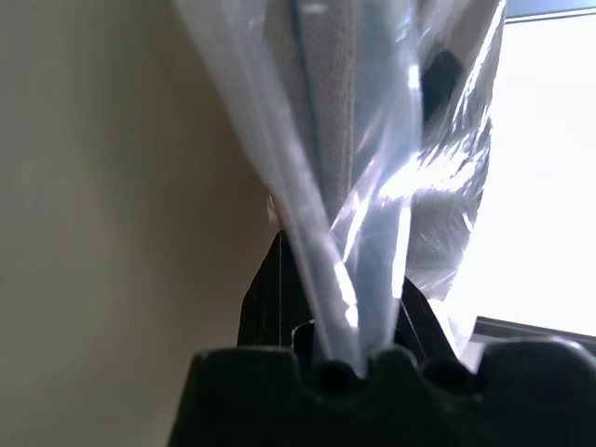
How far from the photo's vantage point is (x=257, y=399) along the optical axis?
0.053 meters

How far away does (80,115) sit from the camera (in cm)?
9.1

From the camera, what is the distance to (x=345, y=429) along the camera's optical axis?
48 millimetres

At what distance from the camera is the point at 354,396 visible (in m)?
0.054

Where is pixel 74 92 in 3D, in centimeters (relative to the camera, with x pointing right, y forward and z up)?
(-5.4, 9.0, 3.3)

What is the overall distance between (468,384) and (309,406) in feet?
0.082

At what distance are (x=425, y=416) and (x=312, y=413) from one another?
15 mm

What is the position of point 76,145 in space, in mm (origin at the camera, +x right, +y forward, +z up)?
(-54, 91, 19)

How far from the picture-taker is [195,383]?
0.181ft

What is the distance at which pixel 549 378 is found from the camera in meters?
0.052

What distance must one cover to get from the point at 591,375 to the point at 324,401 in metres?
0.038

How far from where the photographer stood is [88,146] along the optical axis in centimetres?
9.3

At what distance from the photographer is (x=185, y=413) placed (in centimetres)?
5.2

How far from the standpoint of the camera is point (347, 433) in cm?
4.8

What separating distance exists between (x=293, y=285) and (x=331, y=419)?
0.029 meters

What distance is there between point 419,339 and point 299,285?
0.025 metres

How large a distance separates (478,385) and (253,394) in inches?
1.30

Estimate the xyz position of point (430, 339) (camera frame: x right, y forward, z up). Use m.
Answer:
(0.025, 0.068, -0.022)
